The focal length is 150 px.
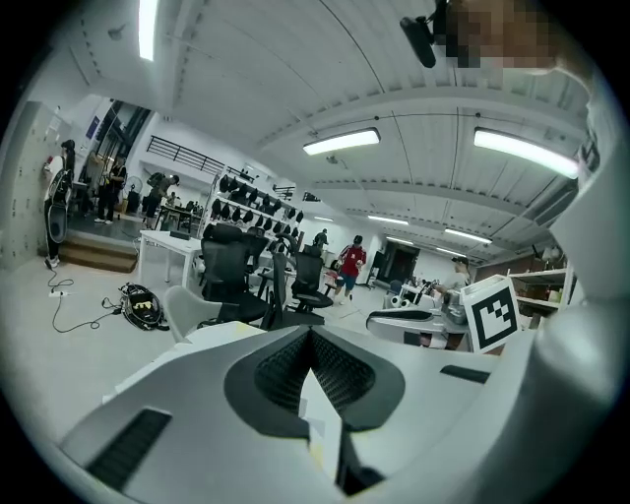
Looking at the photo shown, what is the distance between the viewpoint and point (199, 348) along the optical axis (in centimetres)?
37.3

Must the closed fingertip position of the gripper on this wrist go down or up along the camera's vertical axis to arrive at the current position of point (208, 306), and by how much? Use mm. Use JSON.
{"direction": "down", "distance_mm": 279}

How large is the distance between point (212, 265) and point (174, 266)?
6.289 ft

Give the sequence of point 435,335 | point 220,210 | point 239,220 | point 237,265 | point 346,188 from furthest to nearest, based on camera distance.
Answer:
point 346,188, point 239,220, point 220,210, point 237,265, point 435,335

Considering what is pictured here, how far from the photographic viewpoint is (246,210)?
2.53 m

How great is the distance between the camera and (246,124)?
6.848 ft

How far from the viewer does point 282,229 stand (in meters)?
3.30

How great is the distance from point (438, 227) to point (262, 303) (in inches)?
201.72

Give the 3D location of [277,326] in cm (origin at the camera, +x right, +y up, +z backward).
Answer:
(-25.7, -52.2, -97.2)

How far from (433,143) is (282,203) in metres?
2.86

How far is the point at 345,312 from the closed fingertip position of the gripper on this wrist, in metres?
3.19

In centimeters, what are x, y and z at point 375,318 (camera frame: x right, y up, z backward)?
(8.2, -8.8, -18.0)

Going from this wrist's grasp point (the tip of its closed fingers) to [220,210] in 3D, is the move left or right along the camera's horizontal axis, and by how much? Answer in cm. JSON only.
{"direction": "left", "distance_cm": 153.4}

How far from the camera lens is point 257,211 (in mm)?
2695

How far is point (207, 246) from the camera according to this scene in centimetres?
127.0

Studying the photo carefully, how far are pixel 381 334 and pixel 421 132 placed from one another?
7.819 ft

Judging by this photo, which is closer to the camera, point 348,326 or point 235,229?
point 235,229

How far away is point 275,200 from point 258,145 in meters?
1.31

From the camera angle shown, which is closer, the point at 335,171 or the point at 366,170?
the point at 366,170

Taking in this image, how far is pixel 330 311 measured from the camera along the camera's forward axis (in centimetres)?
285.2

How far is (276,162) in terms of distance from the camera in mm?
3292

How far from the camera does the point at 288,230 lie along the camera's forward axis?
11.101 ft

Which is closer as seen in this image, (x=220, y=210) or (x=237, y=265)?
(x=237, y=265)

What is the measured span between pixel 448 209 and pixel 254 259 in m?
4.44

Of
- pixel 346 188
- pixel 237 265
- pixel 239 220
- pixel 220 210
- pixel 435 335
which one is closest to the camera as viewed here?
pixel 435 335

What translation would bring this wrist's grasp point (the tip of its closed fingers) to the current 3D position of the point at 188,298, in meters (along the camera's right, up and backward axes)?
(-0.681, -0.196, -0.533)

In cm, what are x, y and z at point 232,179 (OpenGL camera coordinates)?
(-134.8, 122.4, -216.2)
